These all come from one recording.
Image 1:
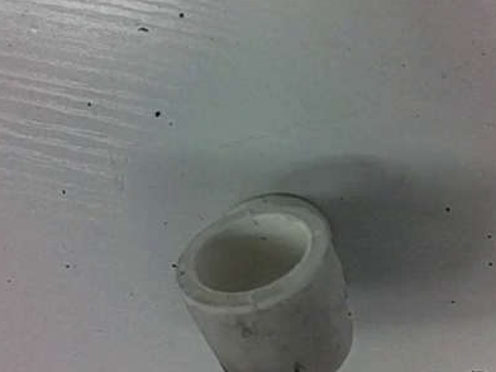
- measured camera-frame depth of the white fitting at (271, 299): 3 in
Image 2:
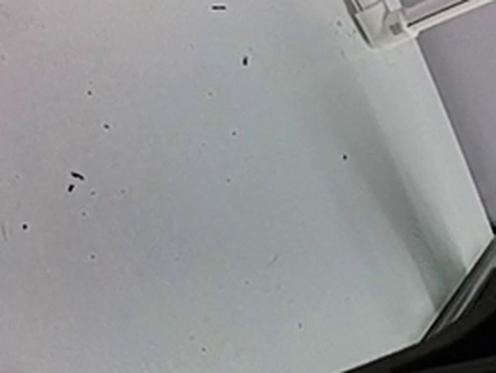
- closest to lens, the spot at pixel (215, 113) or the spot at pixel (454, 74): the spot at pixel (215, 113)
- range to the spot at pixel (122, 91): 16 in
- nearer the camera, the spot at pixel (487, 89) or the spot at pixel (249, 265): the spot at pixel (249, 265)
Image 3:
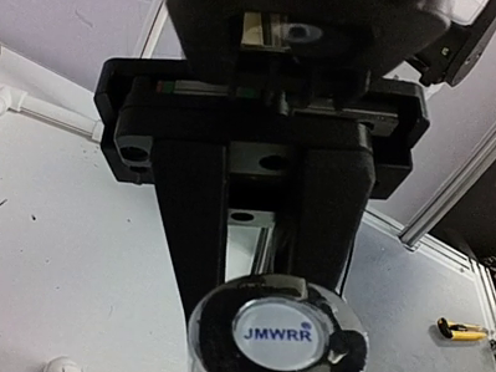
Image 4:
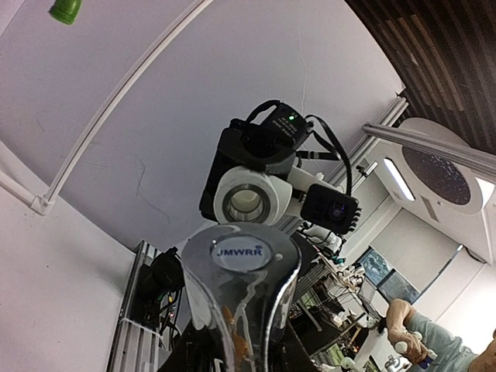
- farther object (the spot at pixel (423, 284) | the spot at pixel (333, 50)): the spot at pixel (423, 284)
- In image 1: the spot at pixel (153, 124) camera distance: 5 in
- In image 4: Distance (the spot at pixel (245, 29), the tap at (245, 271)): 26 in
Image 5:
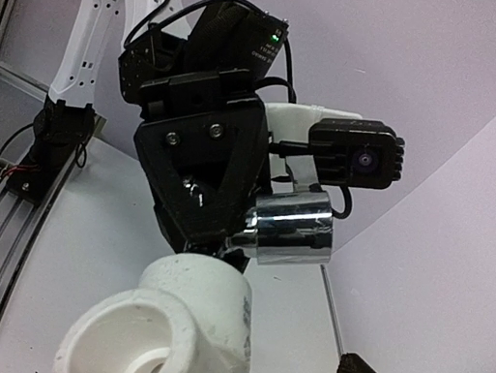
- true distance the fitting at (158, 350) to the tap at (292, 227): 3 in
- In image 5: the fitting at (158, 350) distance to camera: 3 in
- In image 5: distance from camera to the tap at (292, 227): 5 in
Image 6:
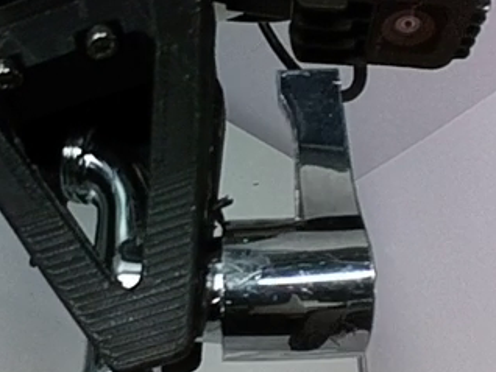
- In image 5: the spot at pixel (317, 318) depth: 30 in
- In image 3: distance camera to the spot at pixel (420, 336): 25 in
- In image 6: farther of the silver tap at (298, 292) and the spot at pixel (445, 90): the spot at pixel (445, 90)
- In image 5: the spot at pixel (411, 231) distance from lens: 32 in
